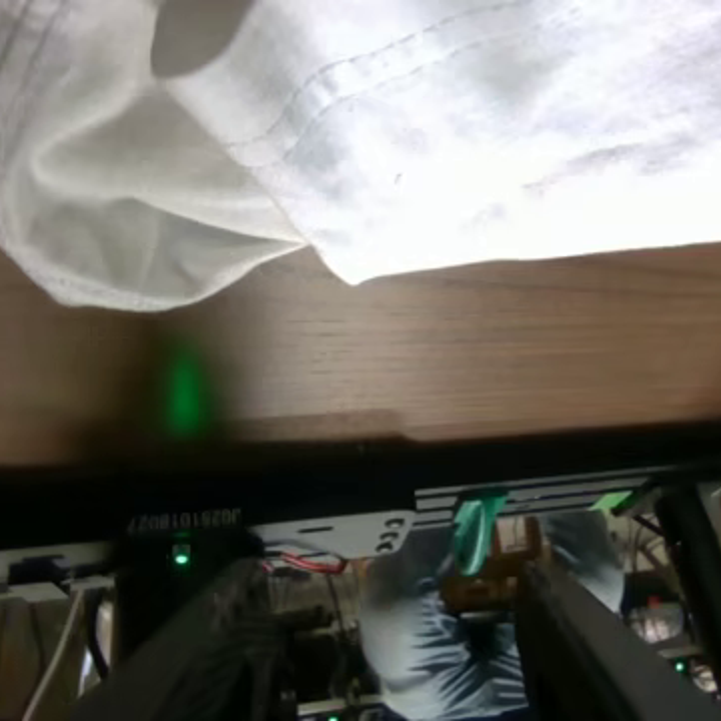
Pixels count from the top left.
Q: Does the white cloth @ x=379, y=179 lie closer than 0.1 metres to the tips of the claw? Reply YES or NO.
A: YES
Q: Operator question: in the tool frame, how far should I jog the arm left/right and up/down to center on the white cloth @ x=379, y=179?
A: 0.002 metres left and 0.052 metres up
